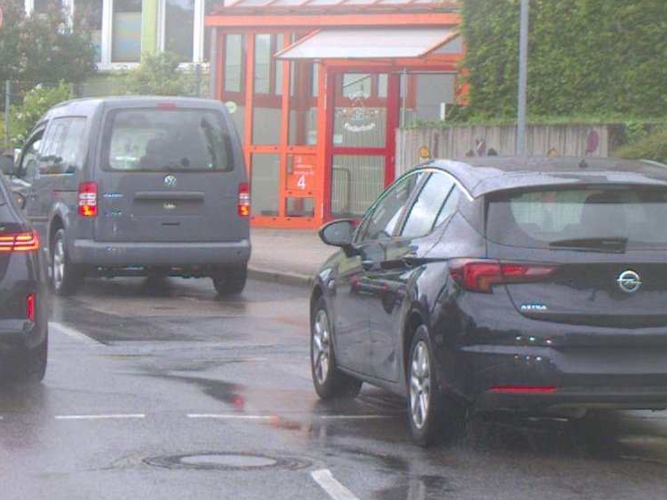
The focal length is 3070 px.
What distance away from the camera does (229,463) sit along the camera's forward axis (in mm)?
14404

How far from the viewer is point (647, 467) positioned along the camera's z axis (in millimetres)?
14460

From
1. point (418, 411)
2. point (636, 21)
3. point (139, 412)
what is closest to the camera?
point (418, 411)

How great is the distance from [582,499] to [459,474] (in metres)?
0.58

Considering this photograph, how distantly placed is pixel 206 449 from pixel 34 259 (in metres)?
2.89

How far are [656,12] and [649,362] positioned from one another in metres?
17.4

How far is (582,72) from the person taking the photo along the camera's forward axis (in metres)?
33.0

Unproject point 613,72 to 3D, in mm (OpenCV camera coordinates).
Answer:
(2929, -1852, 32440)

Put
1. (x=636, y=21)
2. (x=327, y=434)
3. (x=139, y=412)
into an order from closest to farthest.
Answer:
1. (x=327, y=434)
2. (x=139, y=412)
3. (x=636, y=21)

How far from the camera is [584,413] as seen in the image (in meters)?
14.6

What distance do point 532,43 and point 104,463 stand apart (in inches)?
798

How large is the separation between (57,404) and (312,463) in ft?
10.8

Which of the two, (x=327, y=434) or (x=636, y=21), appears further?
(x=636, y=21)

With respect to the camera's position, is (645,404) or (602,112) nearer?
(645,404)

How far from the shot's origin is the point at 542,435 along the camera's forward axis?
14.4m

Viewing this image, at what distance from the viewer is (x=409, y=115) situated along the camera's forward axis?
4062 centimetres

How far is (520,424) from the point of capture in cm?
1448

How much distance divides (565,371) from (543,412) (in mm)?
217

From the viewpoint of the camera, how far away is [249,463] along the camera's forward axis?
1440cm

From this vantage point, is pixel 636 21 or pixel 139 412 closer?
pixel 139 412

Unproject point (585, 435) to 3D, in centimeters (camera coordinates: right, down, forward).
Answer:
(116, 85, 1437)

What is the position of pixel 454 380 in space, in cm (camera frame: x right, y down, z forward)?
(59, 64, 1522)

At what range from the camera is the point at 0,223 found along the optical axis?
17.3 meters
